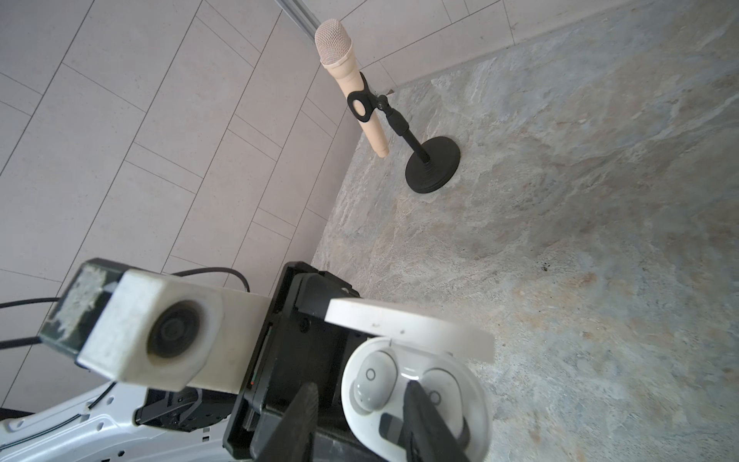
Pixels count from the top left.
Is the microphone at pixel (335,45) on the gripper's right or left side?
left
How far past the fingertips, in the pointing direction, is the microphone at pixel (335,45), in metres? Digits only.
0.351
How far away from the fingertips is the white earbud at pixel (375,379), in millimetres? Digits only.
8
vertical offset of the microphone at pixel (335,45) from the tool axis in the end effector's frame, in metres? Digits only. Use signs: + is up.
0.155
